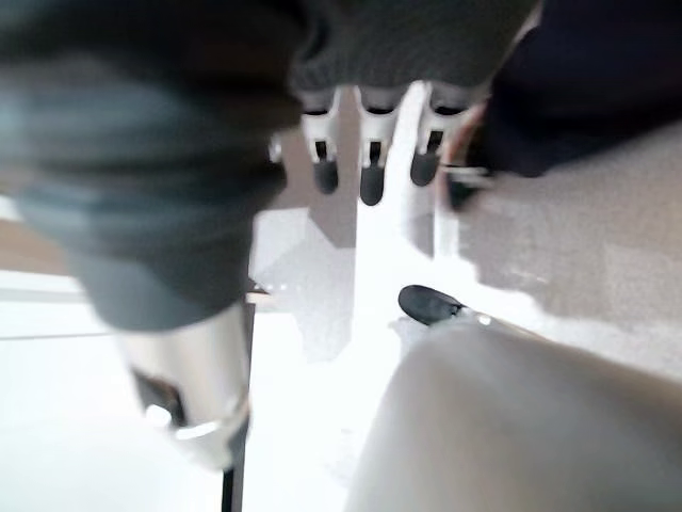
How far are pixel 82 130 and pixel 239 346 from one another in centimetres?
9.6

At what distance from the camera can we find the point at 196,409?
0.146 m

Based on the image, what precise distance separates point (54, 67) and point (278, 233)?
74.9 cm

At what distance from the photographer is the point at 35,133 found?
0.254 feet

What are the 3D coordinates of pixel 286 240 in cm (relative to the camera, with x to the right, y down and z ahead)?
(-9.2, -7.5, 80.2)

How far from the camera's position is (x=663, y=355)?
0.532 metres

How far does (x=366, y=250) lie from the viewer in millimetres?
713

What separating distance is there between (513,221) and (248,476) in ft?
2.497

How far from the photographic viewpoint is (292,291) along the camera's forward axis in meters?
0.776

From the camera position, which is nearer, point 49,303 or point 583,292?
point 49,303

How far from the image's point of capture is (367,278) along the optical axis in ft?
2.307

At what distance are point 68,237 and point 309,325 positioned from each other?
2.186ft

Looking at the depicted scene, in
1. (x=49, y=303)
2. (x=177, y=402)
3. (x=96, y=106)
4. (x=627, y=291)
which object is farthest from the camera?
(x=627, y=291)

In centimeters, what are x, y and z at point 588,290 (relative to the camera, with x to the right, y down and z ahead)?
(44.9, 3.2, 57.3)

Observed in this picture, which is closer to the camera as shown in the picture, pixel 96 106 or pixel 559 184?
pixel 96 106

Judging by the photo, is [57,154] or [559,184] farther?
[559,184]

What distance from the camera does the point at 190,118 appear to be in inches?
3.23

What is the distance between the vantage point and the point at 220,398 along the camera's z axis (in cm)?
14.9

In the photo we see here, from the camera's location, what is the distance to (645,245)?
555 millimetres

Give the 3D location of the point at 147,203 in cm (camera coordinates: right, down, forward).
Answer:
(-4.7, -1.8, 8.9)

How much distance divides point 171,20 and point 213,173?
0.034 meters

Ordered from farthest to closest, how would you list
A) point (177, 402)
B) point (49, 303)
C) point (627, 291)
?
point (627, 291)
point (49, 303)
point (177, 402)

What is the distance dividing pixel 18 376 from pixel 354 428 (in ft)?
1.761
